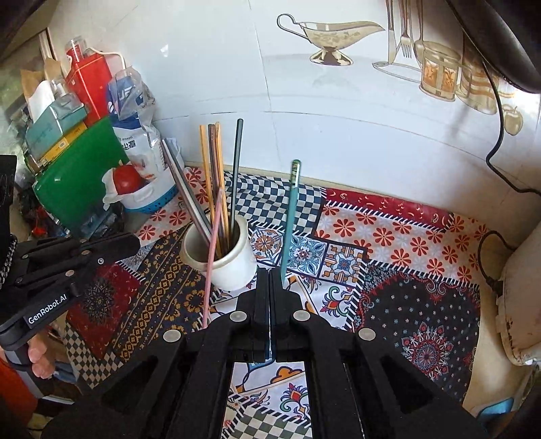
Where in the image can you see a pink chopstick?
(212, 250)

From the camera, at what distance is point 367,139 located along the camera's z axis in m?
0.264

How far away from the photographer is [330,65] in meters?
0.202

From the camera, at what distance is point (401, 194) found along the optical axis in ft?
0.986

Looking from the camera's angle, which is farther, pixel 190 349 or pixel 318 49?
pixel 318 49

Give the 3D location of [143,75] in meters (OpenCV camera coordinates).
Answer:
(-0.263, -0.322, 0.311)

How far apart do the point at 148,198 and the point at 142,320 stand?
0.772ft

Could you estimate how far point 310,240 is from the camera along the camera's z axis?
343mm

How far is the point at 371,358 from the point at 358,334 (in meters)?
0.013

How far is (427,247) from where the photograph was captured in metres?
0.285

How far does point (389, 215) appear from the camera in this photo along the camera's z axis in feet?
1.087

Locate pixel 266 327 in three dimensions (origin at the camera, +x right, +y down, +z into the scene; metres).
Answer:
(0.001, 0.040, 0.073)

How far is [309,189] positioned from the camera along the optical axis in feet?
1.235

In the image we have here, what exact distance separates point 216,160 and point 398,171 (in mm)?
276

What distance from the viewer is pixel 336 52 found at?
0.604ft

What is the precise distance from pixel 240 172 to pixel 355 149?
0.231 m

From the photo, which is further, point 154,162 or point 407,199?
point 154,162

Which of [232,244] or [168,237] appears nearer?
[232,244]

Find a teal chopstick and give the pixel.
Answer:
[290,216]
